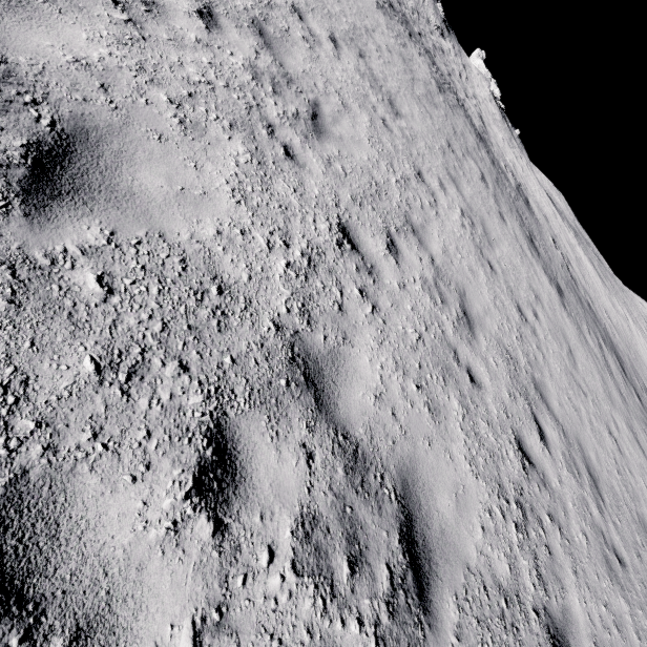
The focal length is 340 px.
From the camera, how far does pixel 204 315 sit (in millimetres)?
2609

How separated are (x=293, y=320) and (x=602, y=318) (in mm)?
19850

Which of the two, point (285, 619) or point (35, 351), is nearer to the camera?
point (35, 351)

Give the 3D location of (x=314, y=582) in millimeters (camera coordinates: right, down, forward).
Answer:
(-60, 1702, 2231)

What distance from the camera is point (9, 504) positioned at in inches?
58.6

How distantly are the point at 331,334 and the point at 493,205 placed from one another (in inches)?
399

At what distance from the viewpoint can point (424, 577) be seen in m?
2.87

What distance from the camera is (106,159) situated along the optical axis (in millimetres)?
2667

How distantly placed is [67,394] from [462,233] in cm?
790

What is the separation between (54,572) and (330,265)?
332cm

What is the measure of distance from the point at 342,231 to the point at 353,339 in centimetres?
162

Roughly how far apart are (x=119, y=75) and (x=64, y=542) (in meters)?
3.79

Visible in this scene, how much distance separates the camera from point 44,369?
5.87ft

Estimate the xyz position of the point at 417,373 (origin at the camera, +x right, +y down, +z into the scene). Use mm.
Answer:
(1155, 609, 4159)

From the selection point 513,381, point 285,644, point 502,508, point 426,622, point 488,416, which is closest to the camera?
point 285,644

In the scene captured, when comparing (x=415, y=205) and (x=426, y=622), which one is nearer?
(x=426, y=622)

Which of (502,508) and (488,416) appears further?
(488,416)

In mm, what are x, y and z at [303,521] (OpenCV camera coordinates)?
(-145, 1387, 2373)

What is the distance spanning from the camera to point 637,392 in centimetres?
1447

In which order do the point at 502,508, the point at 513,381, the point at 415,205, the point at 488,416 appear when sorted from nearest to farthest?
the point at 502,508
the point at 488,416
the point at 513,381
the point at 415,205

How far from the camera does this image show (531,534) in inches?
168

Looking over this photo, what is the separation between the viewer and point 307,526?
2.38 meters

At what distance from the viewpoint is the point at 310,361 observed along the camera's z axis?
312 centimetres
